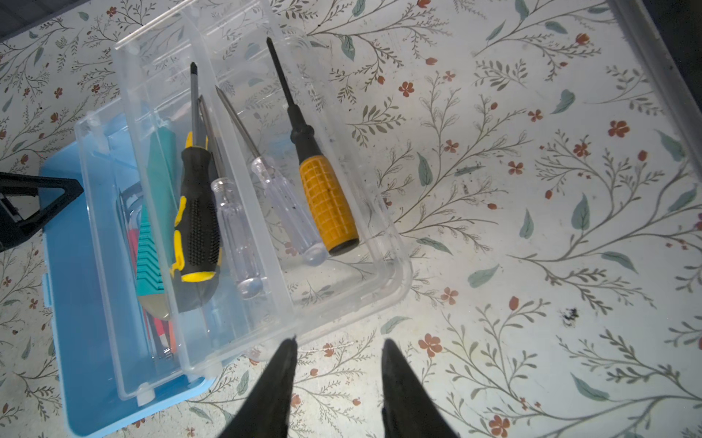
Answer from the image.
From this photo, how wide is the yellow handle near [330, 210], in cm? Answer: Somewhere near 2.0 centimetres.
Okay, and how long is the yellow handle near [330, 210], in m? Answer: around 0.055 metres
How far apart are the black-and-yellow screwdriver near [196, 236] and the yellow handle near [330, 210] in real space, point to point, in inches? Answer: Straight line: 3.3 inches.
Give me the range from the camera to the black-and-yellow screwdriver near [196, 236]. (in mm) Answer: Around 146 millimetres.
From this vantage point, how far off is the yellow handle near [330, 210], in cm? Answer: Maybe 13.0 centimetres.
